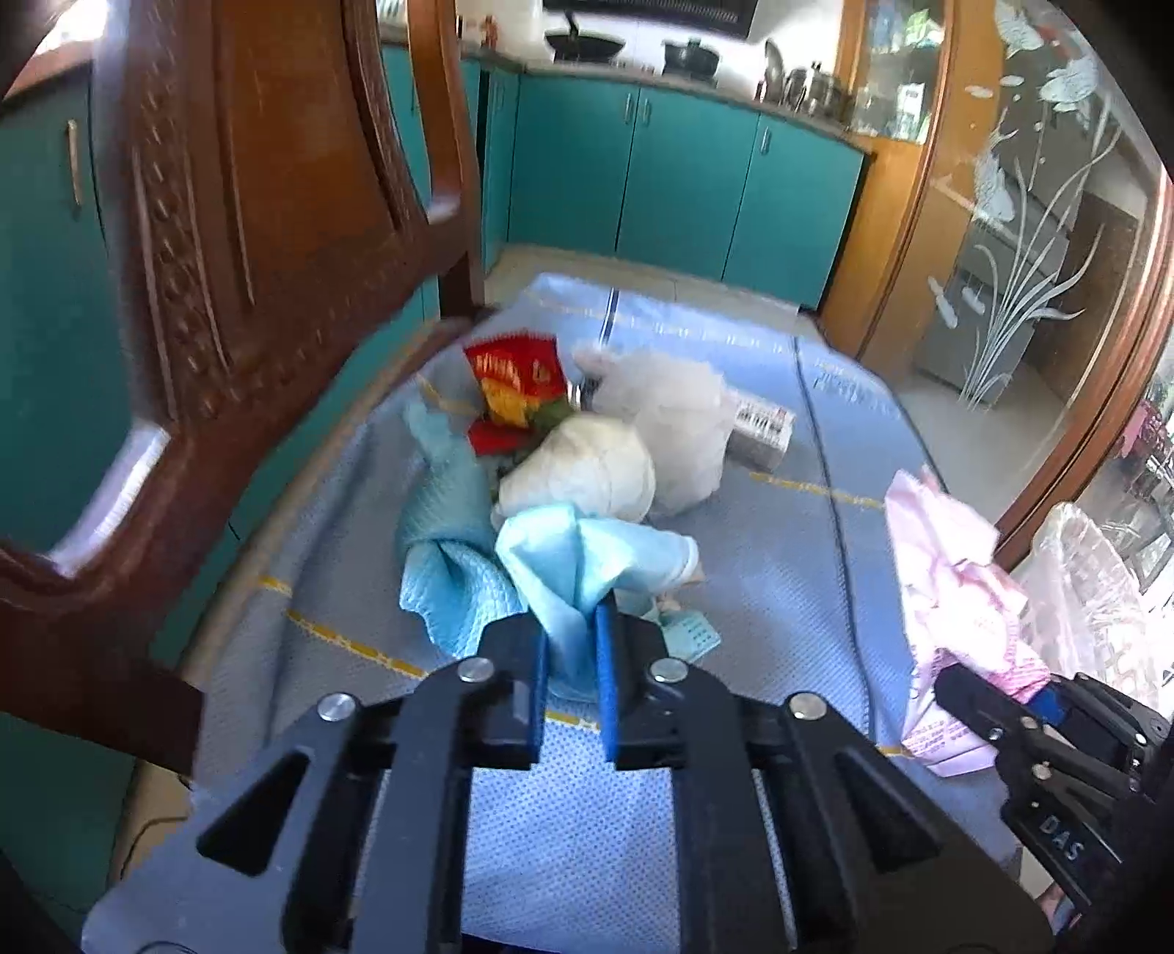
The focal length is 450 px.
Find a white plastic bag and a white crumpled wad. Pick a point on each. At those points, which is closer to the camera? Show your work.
White plastic bag: at (676, 417), depth ~ 18.9 cm
White crumpled wad: at (588, 470), depth ~ 15.8 cm
Compare the depths: 15.8 < 18.9
Closer to the camera: white crumpled wad
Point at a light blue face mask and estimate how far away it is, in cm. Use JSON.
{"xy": [581, 557], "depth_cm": 10.5}
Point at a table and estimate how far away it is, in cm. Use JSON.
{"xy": [801, 587], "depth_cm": 19.7}
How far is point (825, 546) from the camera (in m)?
0.216
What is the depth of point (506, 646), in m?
0.088
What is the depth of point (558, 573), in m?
0.104
